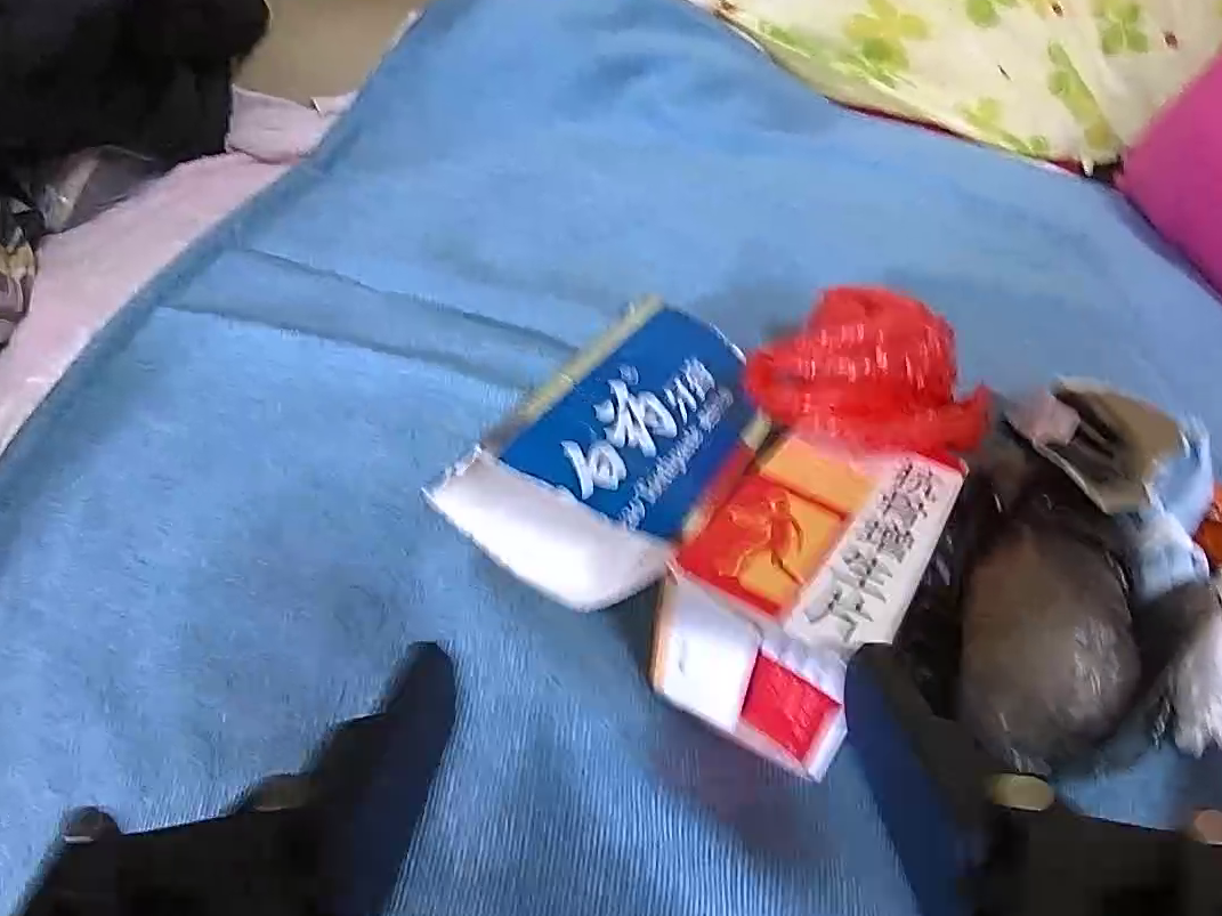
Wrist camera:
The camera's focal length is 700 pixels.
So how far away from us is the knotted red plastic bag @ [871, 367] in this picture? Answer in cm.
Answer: About 18.1 cm
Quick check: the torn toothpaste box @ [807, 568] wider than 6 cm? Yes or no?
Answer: No
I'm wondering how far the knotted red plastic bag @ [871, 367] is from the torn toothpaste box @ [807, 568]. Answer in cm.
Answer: About 6.9 cm
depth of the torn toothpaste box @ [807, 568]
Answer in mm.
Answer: About 140 mm
